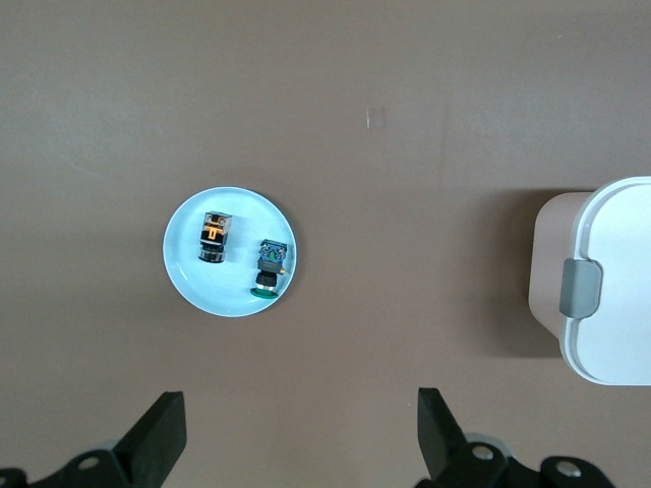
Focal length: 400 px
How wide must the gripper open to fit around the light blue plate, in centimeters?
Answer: 19 cm.
